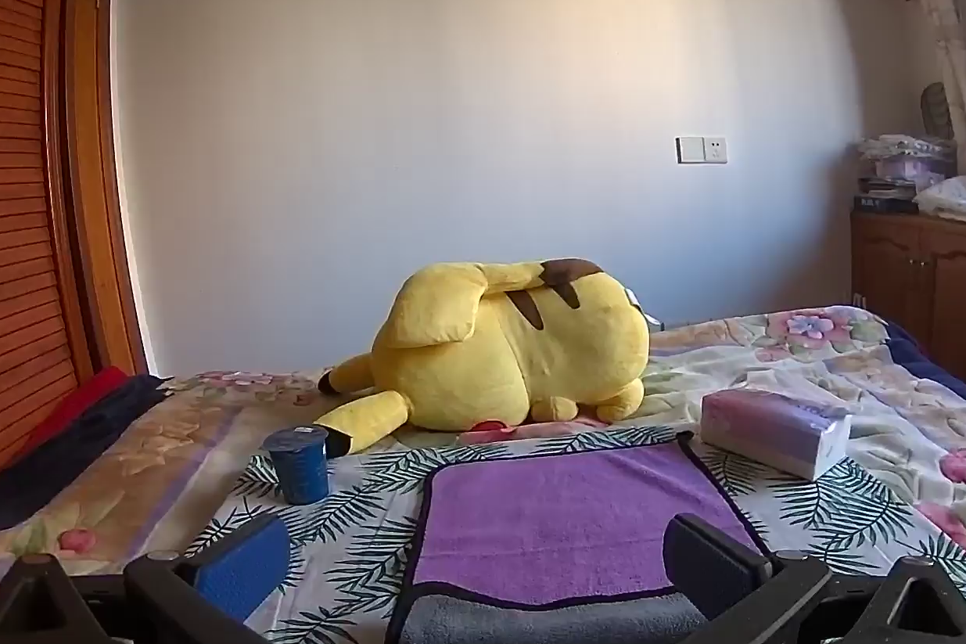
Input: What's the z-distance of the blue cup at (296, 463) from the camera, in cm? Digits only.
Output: 56.5
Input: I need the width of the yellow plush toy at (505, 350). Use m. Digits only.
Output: 0.215
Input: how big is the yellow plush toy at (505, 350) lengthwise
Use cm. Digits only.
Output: 38.5
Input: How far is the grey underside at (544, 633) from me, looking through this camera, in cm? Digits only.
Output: 34.6
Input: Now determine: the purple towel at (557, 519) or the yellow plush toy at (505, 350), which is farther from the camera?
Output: yellow plush toy
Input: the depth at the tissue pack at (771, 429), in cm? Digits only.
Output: 55.2
